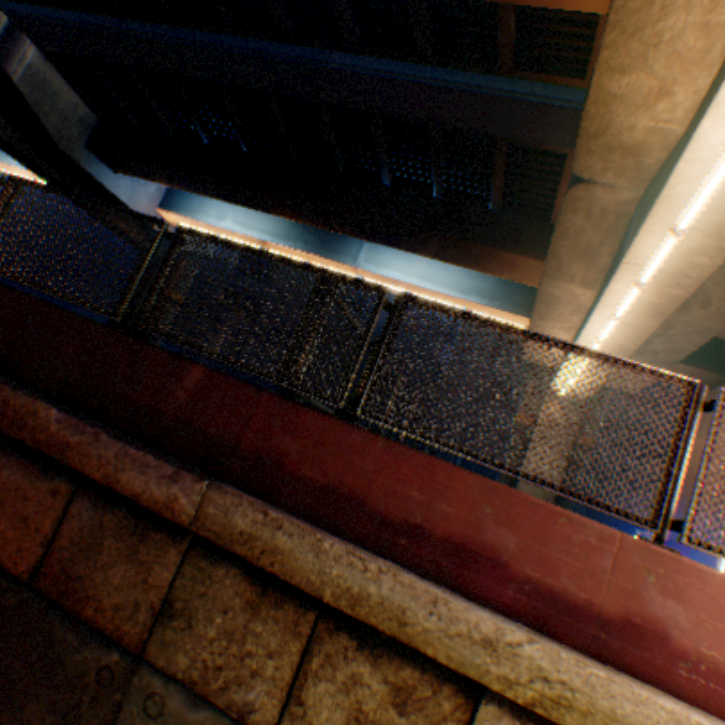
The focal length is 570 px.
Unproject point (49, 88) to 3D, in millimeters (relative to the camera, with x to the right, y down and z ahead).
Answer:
(-11156, -9763, 18796)

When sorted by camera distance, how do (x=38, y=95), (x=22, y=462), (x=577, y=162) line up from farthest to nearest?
(x=38, y=95), (x=577, y=162), (x=22, y=462)

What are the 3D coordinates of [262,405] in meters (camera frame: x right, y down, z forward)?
(-0.91, 0.36, 5.12)

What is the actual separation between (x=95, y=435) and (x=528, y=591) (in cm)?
372

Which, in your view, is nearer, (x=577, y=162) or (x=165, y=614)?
(x=165, y=614)

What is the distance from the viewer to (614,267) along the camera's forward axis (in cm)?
1245

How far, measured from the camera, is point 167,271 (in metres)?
5.91

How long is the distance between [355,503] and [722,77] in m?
6.49

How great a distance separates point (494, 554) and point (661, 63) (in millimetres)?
6758

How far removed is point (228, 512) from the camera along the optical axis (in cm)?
458

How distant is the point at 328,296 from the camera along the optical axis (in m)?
5.43

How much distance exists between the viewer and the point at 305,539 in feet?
14.5

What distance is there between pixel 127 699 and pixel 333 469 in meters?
2.38

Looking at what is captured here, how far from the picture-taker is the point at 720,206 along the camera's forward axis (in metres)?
8.98

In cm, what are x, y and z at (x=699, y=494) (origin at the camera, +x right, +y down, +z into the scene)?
(240, 92, 442)

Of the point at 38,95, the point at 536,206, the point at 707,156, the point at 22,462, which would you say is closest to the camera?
the point at 22,462

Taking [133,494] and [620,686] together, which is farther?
[133,494]

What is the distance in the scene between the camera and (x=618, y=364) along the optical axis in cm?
472

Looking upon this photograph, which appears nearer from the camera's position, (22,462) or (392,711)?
(392,711)

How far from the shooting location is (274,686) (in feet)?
14.4

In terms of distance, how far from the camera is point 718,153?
7.85 m

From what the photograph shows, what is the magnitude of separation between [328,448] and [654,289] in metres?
10.2

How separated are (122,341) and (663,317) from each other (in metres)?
12.4
